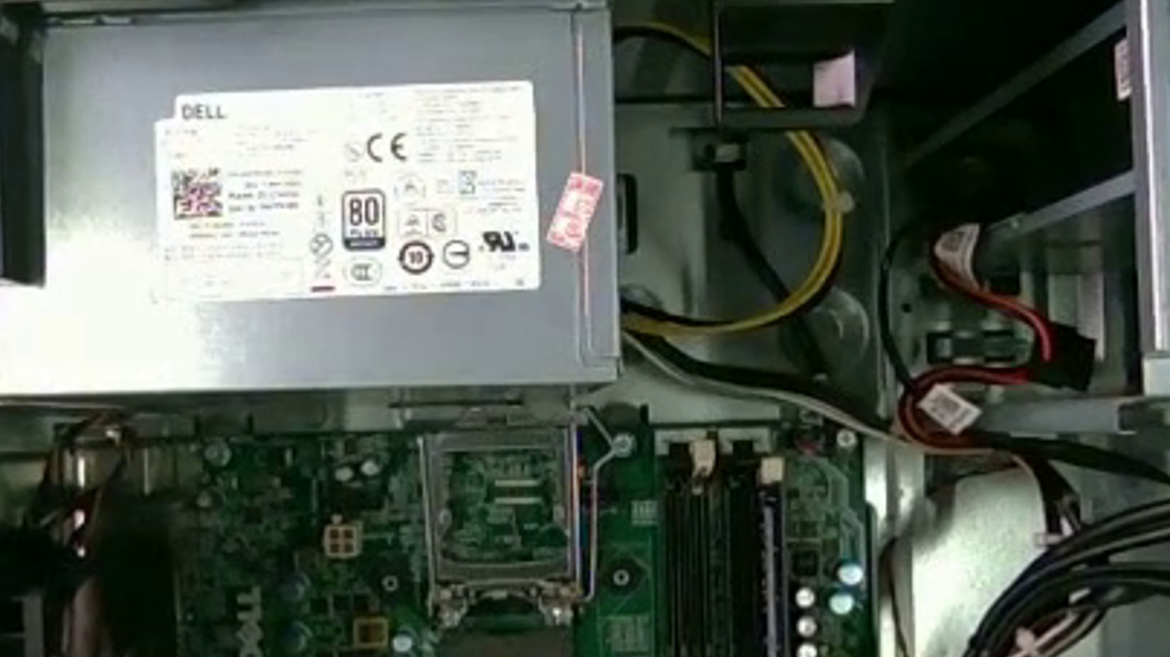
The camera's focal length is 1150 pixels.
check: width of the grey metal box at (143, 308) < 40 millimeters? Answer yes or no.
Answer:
no
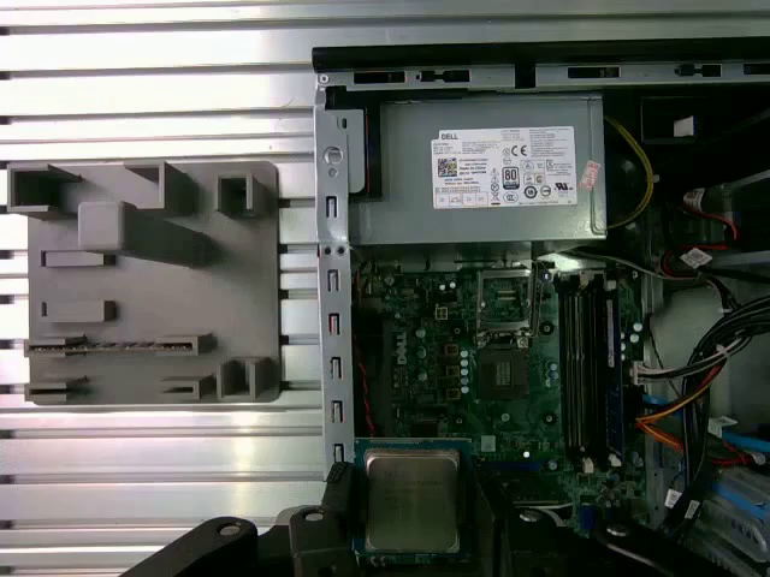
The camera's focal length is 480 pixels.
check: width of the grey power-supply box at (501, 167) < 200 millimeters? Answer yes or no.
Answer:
yes
